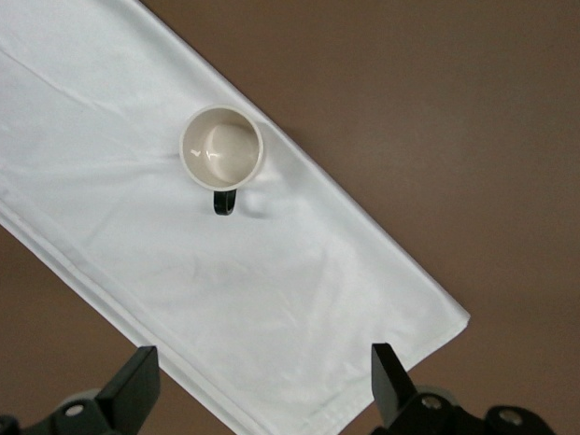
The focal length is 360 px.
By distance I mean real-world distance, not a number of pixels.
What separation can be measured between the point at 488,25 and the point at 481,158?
12.1cm

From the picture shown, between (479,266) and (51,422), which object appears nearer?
(51,422)

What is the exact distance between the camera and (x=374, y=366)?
0.140 metres

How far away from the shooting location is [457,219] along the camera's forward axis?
35.6 centimetres

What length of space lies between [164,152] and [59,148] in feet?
0.435

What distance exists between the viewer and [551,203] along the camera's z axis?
346 mm

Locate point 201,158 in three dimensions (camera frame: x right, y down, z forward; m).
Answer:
(-0.092, -0.061, 0.374)

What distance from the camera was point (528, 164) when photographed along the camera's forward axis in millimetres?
343

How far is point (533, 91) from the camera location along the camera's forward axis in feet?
1.098

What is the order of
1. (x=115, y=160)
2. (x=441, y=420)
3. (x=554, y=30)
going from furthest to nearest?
(x=115, y=160), (x=554, y=30), (x=441, y=420)

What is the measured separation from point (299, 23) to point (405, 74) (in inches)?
4.42

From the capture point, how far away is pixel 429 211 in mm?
359

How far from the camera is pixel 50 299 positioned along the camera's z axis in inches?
16.31

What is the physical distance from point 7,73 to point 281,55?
0.318 m

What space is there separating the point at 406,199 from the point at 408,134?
0.207 ft

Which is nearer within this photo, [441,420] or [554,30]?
[441,420]

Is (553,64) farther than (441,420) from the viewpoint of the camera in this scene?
Yes

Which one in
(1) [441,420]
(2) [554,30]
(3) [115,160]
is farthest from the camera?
(3) [115,160]

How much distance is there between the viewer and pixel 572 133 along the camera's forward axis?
33.8cm

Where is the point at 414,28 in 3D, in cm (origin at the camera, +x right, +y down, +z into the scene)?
(11.6, -17.6, 33.4)

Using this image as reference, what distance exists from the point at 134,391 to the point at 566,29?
435 millimetres

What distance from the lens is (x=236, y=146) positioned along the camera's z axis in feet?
1.211

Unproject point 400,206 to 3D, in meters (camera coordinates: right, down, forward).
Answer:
(0.111, -0.011, 0.363)
